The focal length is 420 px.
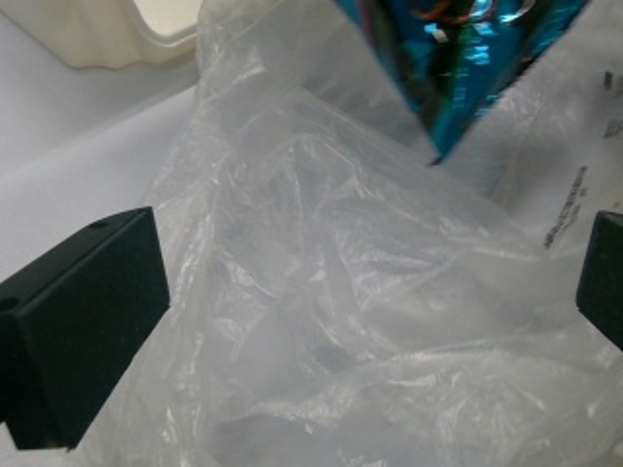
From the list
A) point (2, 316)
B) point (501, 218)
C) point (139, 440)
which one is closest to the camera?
point (2, 316)

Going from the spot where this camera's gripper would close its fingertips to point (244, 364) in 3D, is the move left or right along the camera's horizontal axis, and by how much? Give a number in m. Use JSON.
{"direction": "left", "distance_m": 0.038}

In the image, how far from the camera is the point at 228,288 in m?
0.147

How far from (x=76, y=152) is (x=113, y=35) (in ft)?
0.209

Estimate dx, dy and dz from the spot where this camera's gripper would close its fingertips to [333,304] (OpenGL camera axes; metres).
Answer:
(-0.011, -0.021, -0.029)

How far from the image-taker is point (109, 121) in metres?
0.216

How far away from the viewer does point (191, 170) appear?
0.194 m

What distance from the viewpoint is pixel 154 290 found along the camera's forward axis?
8.6 centimetres

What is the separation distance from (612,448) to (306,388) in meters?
0.081

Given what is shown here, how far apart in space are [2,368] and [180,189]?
0.135 metres

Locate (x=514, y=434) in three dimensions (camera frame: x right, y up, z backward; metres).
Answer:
(0.050, -0.050, -0.101)

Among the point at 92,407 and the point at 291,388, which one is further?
the point at 291,388

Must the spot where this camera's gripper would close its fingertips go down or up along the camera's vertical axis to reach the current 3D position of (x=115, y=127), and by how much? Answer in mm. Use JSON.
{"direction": "up", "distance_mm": 54}

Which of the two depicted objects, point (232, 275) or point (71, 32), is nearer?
point (232, 275)

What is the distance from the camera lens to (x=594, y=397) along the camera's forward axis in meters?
0.107

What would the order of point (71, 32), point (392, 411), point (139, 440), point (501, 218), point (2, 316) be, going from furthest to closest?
1. point (71, 32)
2. point (501, 218)
3. point (139, 440)
4. point (392, 411)
5. point (2, 316)

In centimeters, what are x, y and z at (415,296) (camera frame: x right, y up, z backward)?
(3.5, -2.1, -13.9)

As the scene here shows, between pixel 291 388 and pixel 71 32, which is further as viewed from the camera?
pixel 71 32

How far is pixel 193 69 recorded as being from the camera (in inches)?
9.60

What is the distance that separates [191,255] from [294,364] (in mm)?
64

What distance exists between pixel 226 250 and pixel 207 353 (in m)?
0.042

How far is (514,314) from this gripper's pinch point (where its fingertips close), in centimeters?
6.0

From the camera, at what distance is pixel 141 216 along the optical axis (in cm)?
8.2

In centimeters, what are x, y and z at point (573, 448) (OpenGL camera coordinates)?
(6.5, -5.4, -10.0)

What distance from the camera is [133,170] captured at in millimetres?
197

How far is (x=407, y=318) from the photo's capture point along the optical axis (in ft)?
0.443
